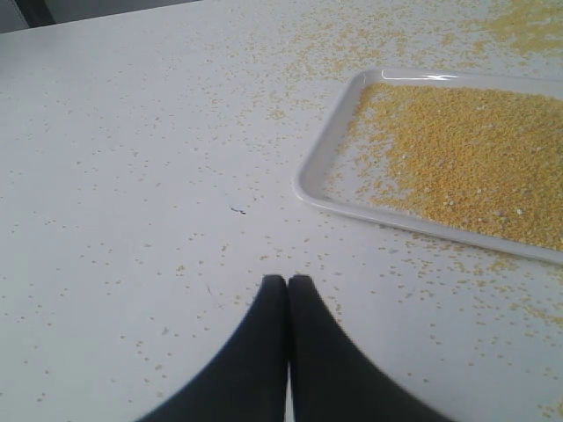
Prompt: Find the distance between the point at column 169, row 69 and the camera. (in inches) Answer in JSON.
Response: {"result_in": 20.0}

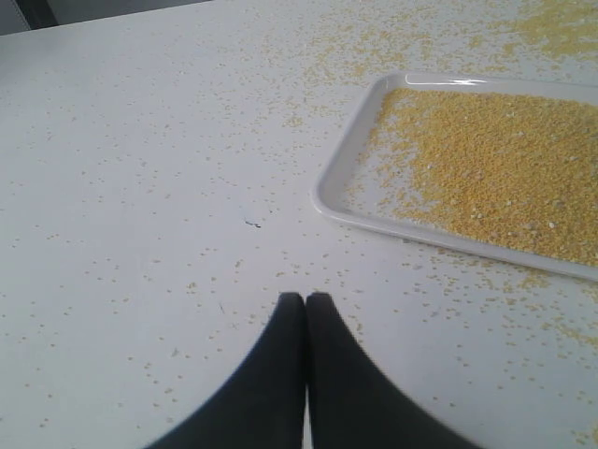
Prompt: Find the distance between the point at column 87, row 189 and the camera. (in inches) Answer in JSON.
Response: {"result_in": 15.0}

